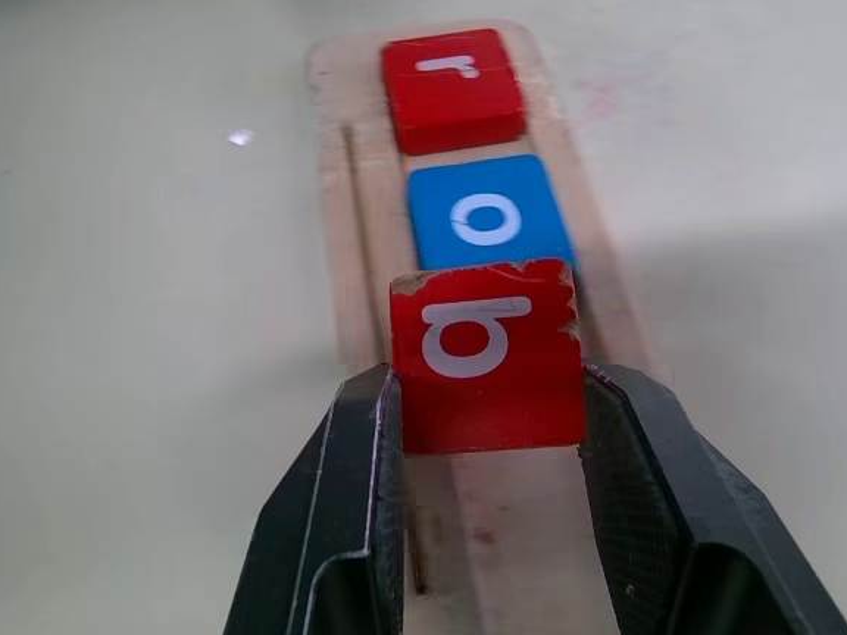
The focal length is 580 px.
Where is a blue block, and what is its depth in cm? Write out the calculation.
Pixel: (480, 212)
Edge pixels: (413, 226), (557, 208)
Apparent size = √((557 - 413)² + (226 - 208)²) = 145 px
True size ≈ 3.2 cm
Distance from the camera = focal length · true size / apparent size = 580 · 3.2 / 145 = 12.8 cm
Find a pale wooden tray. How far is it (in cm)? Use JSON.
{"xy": [513, 619], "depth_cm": 10.0}
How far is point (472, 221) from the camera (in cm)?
12.6
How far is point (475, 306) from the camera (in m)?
0.099
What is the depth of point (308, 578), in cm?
5.7
